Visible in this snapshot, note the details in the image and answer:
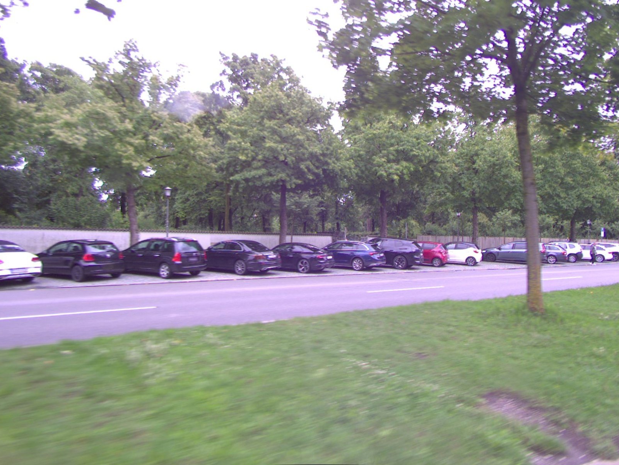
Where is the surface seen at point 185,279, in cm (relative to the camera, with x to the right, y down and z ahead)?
(-472, 174, 1467)

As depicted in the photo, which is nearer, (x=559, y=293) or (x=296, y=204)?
(x=559, y=293)

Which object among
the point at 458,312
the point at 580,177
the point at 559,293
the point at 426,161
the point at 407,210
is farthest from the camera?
the point at 407,210

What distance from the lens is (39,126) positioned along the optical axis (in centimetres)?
1489

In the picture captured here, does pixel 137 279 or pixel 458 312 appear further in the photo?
pixel 137 279

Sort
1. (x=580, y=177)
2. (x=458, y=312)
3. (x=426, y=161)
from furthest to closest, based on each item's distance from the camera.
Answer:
1. (x=580, y=177)
2. (x=426, y=161)
3. (x=458, y=312)

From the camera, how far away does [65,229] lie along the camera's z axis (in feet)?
86.7

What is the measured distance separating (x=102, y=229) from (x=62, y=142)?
37.3 feet

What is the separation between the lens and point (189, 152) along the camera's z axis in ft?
62.1

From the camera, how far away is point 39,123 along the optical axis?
50.2 feet

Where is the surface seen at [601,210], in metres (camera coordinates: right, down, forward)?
(30.79, -2.26, 39.28)

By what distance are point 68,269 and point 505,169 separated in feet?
92.8

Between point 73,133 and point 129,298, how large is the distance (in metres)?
8.46

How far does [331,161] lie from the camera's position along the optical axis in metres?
20.3

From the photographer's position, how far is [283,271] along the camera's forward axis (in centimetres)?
1780

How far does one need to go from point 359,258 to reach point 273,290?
9.32 m

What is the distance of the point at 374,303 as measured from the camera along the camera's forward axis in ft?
28.0

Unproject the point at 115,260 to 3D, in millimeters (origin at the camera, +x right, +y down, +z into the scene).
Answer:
(-7352, 1011, 14657)

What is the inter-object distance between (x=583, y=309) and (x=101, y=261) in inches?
577

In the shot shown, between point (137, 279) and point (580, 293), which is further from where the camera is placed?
point (137, 279)

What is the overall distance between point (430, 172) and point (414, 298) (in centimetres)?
1853

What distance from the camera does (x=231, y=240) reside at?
3221cm

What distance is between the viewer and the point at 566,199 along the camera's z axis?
1205 inches
